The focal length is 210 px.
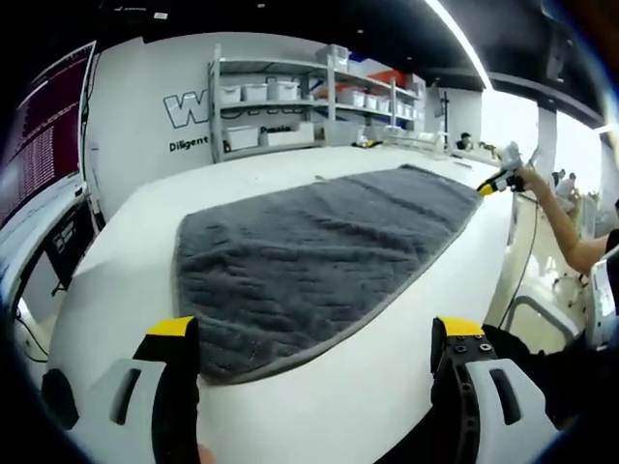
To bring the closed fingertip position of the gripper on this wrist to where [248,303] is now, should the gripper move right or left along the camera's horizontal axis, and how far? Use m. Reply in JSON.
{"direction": "left", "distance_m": 0.052}

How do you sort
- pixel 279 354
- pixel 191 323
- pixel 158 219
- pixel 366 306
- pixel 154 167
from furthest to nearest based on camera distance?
1. pixel 154 167
2. pixel 158 219
3. pixel 366 306
4. pixel 279 354
5. pixel 191 323

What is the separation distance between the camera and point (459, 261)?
202mm

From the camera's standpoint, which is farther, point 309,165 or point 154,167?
point 154,167

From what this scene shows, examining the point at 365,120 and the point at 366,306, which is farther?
the point at 365,120

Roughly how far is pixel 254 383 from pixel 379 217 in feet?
0.863

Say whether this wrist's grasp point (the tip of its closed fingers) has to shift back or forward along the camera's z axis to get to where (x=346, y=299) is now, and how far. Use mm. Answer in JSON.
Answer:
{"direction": "forward", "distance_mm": 37}

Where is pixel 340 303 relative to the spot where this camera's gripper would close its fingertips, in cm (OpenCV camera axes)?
(2.4, 0.7, 3.3)

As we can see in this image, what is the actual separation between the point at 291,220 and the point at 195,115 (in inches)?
104.32

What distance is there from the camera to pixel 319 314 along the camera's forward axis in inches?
5.79

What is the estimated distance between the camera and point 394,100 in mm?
2935

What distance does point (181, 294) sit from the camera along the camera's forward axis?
0.161 m

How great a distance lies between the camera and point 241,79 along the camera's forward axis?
2072 millimetres

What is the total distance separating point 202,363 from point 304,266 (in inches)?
5.14

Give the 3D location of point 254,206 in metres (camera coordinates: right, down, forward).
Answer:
(-0.104, -0.044, 0.350)

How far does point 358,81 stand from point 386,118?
110.1 centimetres

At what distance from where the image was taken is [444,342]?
0.070 metres

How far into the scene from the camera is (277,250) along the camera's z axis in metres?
0.224

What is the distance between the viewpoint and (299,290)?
171 mm

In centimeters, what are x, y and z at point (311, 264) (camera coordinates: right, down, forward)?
(-0.2, 3.3, 20.3)

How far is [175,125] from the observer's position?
185.8cm

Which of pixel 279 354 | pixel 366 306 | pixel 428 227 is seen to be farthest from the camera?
pixel 428 227

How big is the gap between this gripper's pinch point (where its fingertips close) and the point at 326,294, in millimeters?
45

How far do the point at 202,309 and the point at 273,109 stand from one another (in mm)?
3039

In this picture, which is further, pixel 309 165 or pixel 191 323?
pixel 309 165

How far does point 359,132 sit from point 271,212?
8.569 ft

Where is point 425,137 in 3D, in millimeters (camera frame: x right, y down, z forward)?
(688, -580, 1044)
